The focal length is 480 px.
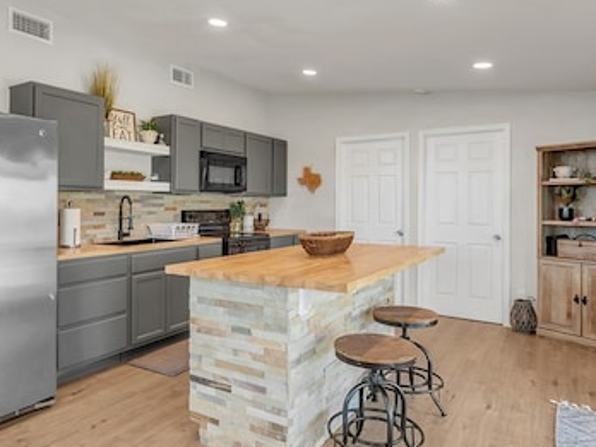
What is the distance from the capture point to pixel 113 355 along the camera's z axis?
3.64 metres

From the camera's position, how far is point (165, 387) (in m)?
3.30

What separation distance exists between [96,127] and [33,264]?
4.63 ft

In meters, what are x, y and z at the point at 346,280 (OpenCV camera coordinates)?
(0.20, 0.23, 2.06)

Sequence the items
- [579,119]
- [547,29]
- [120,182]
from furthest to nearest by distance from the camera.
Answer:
[579,119]
[120,182]
[547,29]

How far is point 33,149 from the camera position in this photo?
2742mm

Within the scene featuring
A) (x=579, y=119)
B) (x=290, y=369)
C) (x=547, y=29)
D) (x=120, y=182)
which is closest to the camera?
(x=290, y=369)

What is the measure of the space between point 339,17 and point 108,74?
2115mm

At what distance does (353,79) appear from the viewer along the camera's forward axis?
501cm

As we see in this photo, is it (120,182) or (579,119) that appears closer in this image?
(120,182)

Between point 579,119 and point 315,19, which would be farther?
point 579,119

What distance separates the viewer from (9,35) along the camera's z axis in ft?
10.9

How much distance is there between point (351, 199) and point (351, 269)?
12.4 feet

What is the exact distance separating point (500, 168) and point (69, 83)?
433cm

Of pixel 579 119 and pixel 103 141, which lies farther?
pixel 579 119

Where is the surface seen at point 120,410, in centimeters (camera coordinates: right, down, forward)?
(-110, 114, 293)

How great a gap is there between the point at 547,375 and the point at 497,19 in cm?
258

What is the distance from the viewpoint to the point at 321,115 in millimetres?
6240

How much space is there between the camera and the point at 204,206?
17.8 ft

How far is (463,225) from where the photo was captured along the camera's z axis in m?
5.52

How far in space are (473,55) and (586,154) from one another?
1914mm

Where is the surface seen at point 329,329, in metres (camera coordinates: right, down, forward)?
(0.16, 0.58, 2.72)

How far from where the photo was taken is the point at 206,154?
501cm
